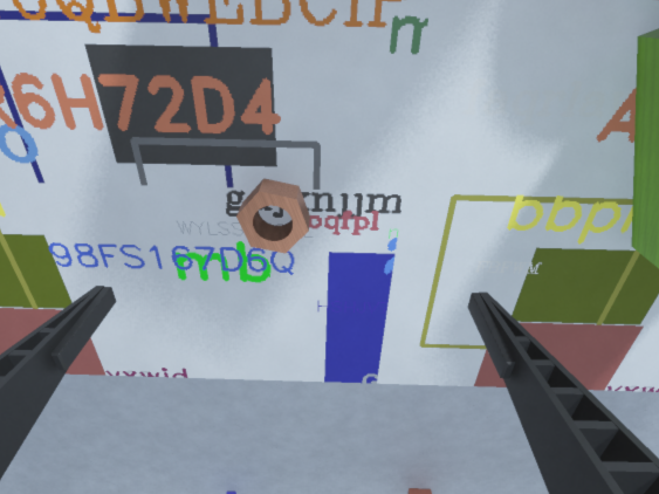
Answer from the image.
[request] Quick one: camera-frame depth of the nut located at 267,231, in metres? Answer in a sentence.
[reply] From the lens, the nut located at 267,231 is about 0.208 m away.
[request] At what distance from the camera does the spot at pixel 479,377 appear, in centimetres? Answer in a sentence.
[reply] Seen from the camera, the spot at pixel 479,377 lies at a depth of 28.1 cm.
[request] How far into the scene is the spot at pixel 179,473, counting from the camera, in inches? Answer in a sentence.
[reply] The distance from the camera to the spot at pixel 179,473 is 63.2 in.
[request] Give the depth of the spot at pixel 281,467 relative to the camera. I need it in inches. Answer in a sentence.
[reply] Relative to the camera, the spot at pixel 281,467 sits at a depth of 62.0 in.
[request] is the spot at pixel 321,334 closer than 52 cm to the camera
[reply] Yes
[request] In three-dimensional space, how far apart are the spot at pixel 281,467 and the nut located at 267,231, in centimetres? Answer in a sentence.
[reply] The vector from the spot at pixel 281,467 to the nut located at 267,231 has a length of 164.7 cm.
